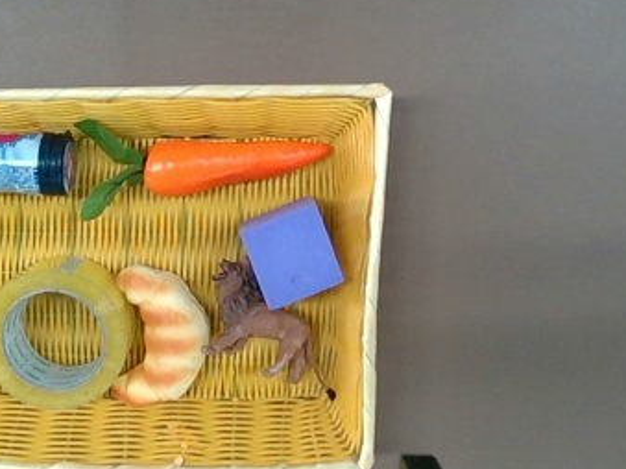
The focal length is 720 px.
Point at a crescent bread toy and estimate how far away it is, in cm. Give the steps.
Location: (167, 329)
Edge pixels: (158, 401), (165, 272)
Apparent size = √((165 − 158)² + (401 − 272)²) = 129 px
Actual size ≈ 10.3 cm
Depth = focal length × actual size / apparent size = 720 × 10.3 / 129 = 57.5 cm
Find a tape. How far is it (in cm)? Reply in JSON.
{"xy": [2, 351], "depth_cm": 54.5}
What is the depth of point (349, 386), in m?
0.55
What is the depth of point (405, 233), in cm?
57.6
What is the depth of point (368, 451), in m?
0.53
